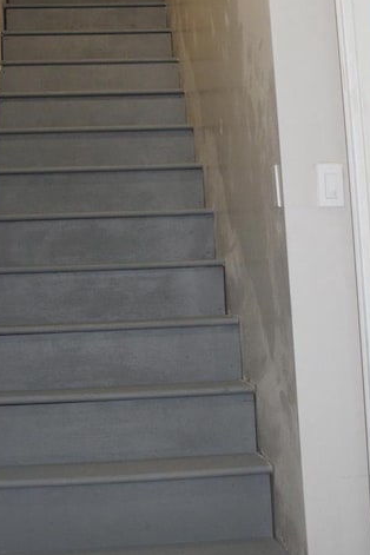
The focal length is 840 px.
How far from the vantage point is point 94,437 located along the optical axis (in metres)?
2.52

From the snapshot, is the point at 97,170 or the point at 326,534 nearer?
the point at 326,534

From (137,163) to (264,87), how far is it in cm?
138

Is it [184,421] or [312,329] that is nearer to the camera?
[312,329]

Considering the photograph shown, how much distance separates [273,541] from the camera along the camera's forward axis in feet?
7.77

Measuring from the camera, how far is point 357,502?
83.4 inches

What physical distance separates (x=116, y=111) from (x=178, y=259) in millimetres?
942

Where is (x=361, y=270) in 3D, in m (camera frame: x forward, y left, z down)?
(2.06, -0.42, -0.02)

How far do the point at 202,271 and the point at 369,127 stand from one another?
1035 mm

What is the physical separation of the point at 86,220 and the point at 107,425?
34.9 inches

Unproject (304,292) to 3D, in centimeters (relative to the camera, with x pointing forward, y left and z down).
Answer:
(211, -29, 3)

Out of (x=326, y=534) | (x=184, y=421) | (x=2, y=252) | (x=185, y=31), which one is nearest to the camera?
(x=326, y=534)

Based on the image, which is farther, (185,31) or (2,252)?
(185,31)

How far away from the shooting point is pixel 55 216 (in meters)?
3.08

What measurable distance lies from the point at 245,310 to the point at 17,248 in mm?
944

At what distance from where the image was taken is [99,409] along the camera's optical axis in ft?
8.27

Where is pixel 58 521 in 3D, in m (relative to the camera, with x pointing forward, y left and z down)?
(2.34, 0.34, 0.65)

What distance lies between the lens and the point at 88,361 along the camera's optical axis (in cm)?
269

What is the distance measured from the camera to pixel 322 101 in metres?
2.12

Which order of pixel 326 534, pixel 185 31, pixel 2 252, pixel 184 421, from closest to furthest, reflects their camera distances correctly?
pixel 326 534, pixel 184 421, pixel 2 252, pixel 185 31

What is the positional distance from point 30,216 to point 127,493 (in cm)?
115

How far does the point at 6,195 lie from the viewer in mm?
3284

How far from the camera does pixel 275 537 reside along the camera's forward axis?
239 centimetres
